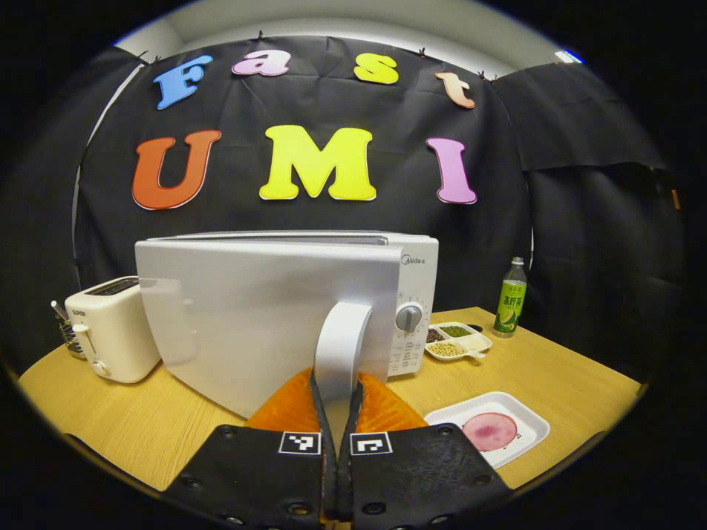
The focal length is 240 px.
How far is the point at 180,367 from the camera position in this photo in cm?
22.2

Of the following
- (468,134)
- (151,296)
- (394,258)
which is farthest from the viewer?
(468,134)

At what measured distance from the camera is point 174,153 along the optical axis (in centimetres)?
52.2

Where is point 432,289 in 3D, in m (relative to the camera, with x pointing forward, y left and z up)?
(0.309, -0.108, -0.038)

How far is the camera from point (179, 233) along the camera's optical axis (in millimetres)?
566

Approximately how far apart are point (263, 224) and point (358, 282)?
1.941ft

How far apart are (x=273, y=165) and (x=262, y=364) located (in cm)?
65.5

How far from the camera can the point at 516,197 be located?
817 mm

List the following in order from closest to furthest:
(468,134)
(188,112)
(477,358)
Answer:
(477,358) < (188,112) < (468,134)

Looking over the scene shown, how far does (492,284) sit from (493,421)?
2.452ft

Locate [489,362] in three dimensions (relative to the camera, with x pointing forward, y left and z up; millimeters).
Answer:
(373, -268, -213)

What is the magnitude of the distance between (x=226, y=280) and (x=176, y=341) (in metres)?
0.150

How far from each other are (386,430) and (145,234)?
815 millimetres

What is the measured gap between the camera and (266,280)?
0.147 m

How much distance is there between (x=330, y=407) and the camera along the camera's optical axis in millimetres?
110

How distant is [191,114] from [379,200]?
760 mm

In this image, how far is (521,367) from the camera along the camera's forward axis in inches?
13.06

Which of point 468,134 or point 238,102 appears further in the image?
point 468,134

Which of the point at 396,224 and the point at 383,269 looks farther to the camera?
the point at 396,224

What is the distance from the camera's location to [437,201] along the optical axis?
0.753m

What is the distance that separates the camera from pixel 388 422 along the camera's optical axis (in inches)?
3.18

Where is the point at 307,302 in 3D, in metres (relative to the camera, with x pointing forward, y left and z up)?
(0.142, 0.028, -0.026)

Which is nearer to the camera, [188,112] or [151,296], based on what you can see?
[151,296]
